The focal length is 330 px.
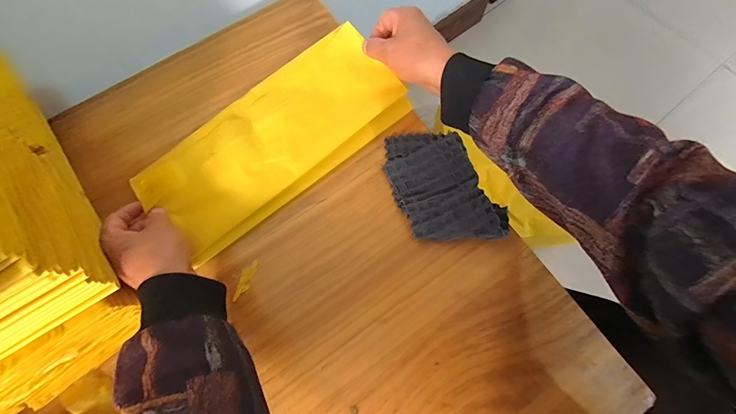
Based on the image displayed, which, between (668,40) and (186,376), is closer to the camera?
(186,376)

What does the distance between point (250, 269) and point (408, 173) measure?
21.1 cm

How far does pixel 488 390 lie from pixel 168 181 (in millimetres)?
397

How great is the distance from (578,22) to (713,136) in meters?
0.596

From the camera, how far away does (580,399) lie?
32.3 cm

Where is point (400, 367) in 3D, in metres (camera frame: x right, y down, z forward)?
(0.033, 0.165, 0.335)

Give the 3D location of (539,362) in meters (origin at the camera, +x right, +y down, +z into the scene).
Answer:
(0.174, 0.158, 0.333)

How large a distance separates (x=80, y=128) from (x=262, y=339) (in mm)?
352

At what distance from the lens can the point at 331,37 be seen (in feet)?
1.294

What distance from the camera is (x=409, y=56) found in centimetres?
33.4

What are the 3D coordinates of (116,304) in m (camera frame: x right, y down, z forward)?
(-0.232, 0.090, 0.301)

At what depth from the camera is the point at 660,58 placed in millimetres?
1032

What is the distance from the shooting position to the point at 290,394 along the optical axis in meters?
0.327

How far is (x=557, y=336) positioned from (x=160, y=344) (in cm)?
36.4

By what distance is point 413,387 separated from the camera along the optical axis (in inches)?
12.98

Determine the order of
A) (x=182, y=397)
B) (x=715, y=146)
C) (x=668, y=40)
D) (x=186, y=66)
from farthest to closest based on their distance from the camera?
(x=715, y=146) → (x=668, y=40) → (x=186, y=66) → (x=182, y=397)

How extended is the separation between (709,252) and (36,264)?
420 millimetres

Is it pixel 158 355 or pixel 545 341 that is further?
pixel 545 341

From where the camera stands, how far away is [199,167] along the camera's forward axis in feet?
1.187

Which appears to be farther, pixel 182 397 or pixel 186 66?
pixel 186 66

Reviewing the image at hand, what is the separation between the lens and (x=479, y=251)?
1.201 feet

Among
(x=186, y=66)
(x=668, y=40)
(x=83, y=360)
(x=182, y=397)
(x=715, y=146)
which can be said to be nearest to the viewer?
(x=182, y=397)

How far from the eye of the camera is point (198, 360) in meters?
0.247
